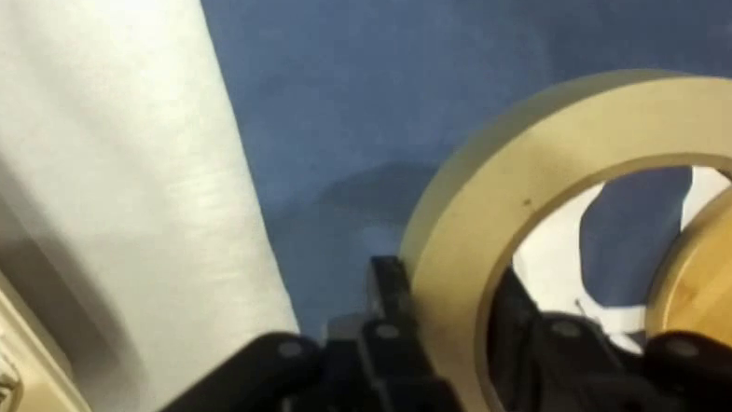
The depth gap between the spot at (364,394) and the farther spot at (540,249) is 22 cm.
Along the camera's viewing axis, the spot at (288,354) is 12 cm out.
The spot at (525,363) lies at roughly 14 cm from the camera.
